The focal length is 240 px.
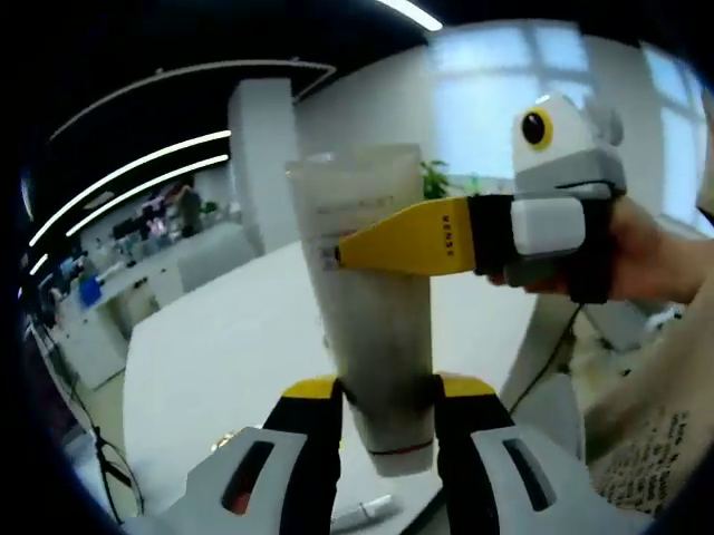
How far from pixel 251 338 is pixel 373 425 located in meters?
0.573

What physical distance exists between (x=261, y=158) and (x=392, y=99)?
5.303 feet

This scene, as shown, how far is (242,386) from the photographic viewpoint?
40.5cm

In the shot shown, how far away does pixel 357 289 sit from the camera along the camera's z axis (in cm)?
8.1

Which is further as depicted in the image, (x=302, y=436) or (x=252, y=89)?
(x=252, y=89)

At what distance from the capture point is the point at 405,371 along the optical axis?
92 mm

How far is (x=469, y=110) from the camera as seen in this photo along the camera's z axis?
5.606 feet

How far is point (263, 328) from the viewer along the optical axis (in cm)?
58.8

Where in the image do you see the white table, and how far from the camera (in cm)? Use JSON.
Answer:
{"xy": [223, 346], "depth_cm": 52.4}

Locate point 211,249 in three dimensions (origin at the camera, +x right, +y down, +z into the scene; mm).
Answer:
(-924, -140, 1055)

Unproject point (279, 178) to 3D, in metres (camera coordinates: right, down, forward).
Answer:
(-1.211, -1.155, 2.511)

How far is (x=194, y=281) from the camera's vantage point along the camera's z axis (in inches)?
38.65

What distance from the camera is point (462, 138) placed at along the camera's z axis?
6.196ft

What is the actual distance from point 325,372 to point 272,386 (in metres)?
0.116

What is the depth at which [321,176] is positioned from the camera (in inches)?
3.25

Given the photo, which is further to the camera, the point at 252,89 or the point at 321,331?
the point at 252,89

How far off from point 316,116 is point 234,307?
3197 mm
